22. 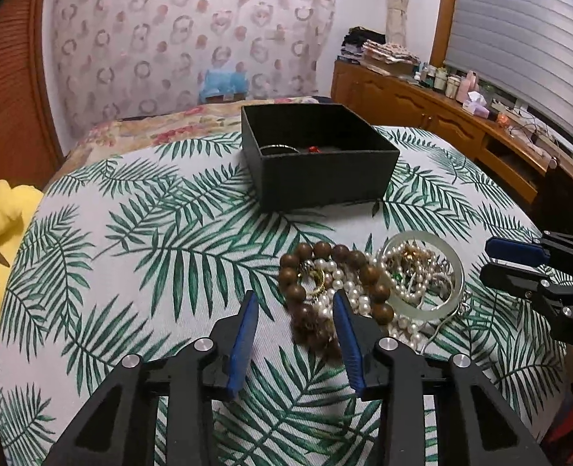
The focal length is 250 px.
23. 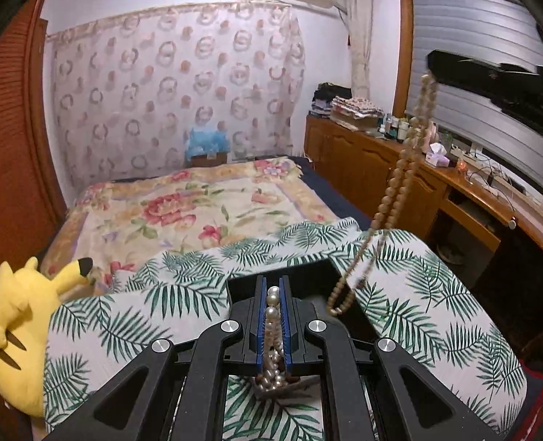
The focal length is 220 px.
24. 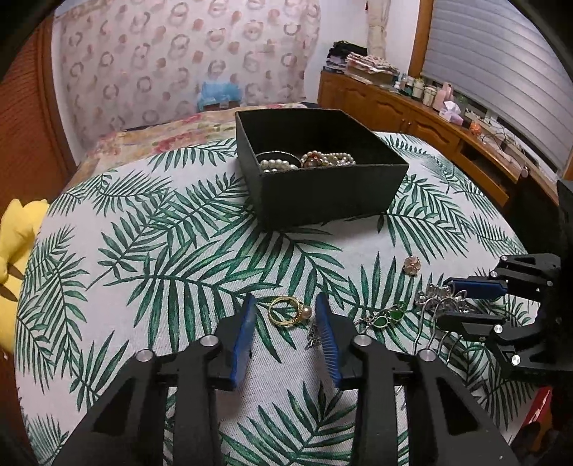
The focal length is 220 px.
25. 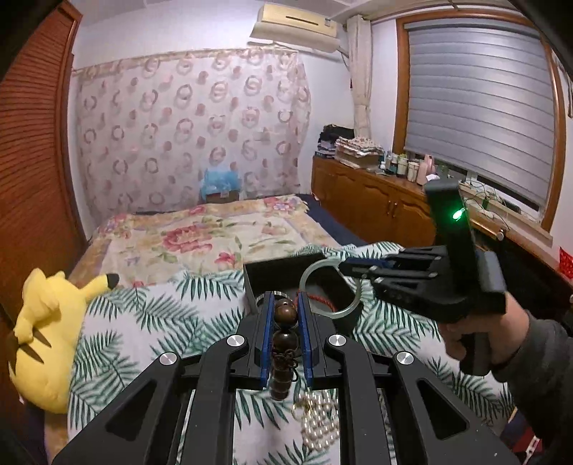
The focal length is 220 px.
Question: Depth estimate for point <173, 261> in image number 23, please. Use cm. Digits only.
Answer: 65.1

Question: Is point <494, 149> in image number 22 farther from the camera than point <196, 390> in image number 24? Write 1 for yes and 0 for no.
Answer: 1

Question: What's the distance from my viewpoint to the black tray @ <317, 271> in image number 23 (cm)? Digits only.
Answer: 26.5

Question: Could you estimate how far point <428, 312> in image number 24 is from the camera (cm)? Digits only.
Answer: 13.8

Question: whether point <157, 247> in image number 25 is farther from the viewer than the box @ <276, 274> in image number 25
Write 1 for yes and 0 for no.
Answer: 1

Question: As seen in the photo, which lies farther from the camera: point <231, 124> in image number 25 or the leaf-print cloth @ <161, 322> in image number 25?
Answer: point <231, 124> in image number 25

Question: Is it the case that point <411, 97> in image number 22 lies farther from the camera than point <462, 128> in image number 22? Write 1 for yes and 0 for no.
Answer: 1

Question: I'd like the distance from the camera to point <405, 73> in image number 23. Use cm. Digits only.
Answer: 130.5

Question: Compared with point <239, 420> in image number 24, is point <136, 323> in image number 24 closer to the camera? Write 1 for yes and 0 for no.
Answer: 0

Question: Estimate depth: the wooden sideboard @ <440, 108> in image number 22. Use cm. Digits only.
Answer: 109.5

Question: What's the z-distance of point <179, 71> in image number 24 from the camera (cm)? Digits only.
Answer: 123.6

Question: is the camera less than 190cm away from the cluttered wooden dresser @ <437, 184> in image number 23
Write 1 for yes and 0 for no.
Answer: 1

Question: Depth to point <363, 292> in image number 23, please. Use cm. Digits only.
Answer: 29.0

